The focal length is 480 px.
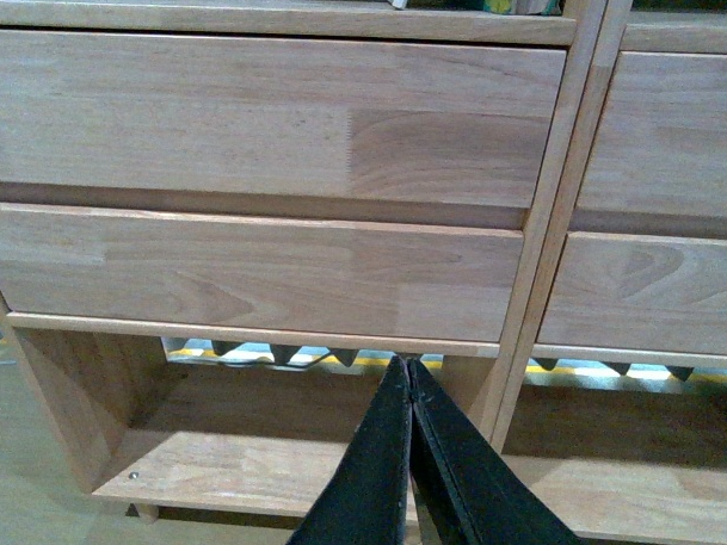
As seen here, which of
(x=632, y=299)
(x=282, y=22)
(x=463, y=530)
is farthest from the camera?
(x=632, y=299)

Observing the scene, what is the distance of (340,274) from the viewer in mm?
472

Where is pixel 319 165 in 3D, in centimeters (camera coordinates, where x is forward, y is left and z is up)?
(41.2, 3.8, 9.3)

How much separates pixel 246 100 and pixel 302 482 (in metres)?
0.59

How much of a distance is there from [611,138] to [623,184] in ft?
0.15

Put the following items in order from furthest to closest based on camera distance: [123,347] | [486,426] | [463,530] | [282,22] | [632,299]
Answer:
1. [123,347]
2. [486,426]
3. [632,299]
4. [282,22]
5. [463,530]

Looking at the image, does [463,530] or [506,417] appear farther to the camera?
[506,417]

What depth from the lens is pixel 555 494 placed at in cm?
73.2

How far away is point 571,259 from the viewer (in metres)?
0.45

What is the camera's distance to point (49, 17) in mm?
365

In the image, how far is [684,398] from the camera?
0.92 meters

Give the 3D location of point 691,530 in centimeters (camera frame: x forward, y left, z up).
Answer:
(69.0, -47.7, -37.5)

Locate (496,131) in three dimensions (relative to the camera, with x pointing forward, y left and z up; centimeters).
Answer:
(38.9, -10.8, 11.5)

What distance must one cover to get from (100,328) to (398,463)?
554 mm

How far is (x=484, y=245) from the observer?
446mm

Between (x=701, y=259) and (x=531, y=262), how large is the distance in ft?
0.51

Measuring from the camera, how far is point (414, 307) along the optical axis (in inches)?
19.29

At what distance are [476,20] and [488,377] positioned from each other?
37.4cm

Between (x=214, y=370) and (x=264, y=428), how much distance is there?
0.626ft

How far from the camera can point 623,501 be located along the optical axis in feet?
2.37

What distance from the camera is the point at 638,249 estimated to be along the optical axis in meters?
0.44

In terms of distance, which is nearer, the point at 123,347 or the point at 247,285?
the point at 247,285

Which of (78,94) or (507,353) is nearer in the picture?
(78,94)
